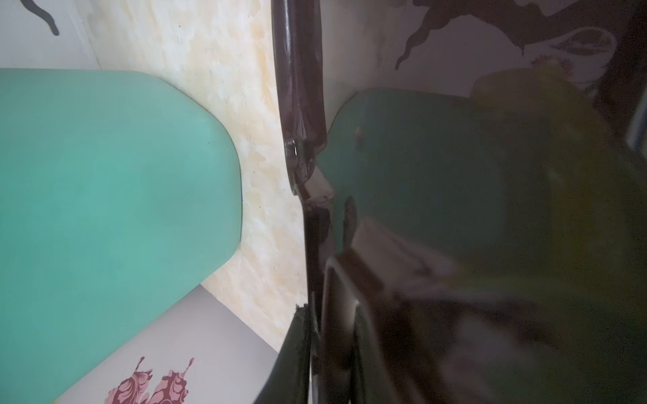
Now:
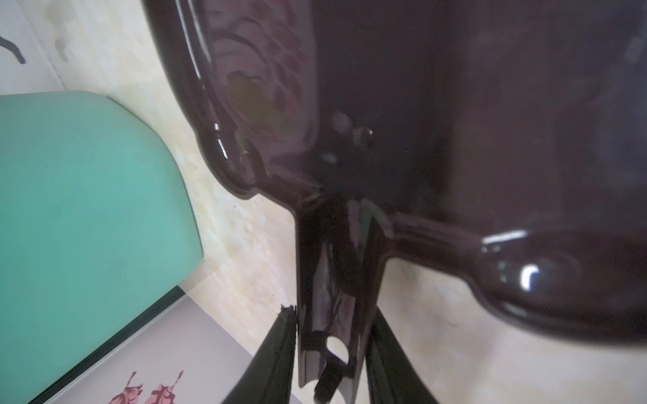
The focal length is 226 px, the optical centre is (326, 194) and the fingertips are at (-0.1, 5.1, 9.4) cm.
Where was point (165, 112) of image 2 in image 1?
[241, 103]
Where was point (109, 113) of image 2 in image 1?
[170, 98]
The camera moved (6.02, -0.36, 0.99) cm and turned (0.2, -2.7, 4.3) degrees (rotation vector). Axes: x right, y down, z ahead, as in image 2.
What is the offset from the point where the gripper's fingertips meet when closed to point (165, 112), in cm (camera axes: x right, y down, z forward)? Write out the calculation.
Match in image 1: (241, 103)
Lens distortion: small
With the camera's turn undone = (241, 103) rotated by (-0.2, 2.7, -4.3) degrees = (247, 112)
Disparity in x = 247 − 165 = 82 px
Pixels from centre = 247 − 326 = -79 px
Depth = (focal length × move right − pixels from centre × move ahead) / disparity = (226 × 6.02 − (-79) × 0.99) / 82 = (1360.52 − (-78.21)) / 82 = 1438.73 / 82 = 17.5 cm
Right of the camera ≈ -12.5 cm
Down from the camera ≈ -5.9 cm
Offset = (right, down, depth) − fingertips = (-12.5, -5.9, 17.5) − (-0.1, 5.1, 9.4) = (-12.4, -11.0, 8.1) cm
Between the fingers? no
